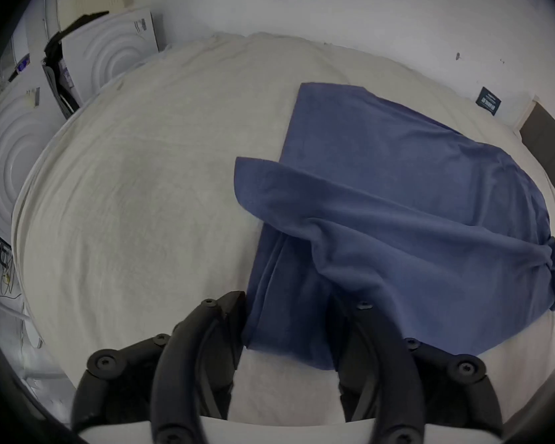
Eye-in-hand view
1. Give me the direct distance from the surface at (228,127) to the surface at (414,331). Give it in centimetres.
~26.9 cm
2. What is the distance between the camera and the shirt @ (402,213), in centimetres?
~15.3 cm
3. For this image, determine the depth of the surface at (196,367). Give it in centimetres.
~5.5 cm
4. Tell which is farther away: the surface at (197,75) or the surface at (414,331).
the surface at (197,75)
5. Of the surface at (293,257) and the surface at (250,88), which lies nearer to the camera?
the surface at (293,257)
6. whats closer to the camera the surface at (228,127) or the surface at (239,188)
the surface at (239,188)
